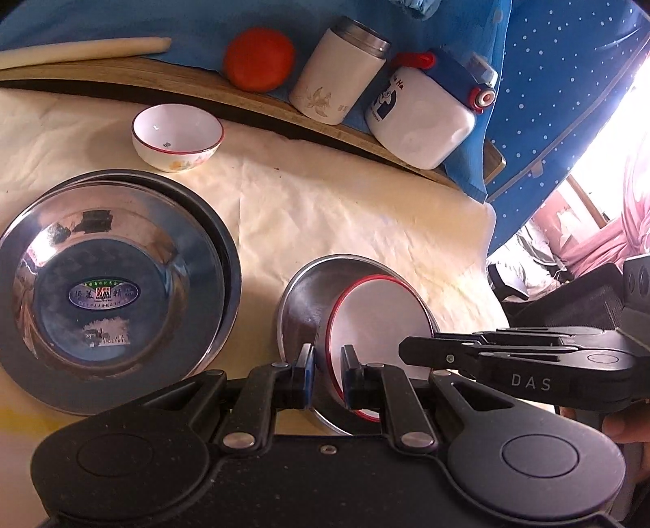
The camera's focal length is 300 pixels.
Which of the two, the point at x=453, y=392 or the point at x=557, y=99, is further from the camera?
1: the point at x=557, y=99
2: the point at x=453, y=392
1: the point at x=557, y=99
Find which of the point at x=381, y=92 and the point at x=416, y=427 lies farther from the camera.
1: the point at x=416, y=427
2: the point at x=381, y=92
2: the point at x=381, y=92
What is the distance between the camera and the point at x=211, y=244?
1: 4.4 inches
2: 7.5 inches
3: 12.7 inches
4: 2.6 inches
2: 7.5 inches
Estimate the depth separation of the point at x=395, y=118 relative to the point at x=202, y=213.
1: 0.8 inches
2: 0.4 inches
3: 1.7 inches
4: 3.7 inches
4: 3.7 inches
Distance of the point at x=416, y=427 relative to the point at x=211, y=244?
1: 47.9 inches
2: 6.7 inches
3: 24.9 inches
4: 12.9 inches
2: 6.7 inches
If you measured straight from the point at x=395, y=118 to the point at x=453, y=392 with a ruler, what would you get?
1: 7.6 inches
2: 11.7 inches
2: 11.7 inches
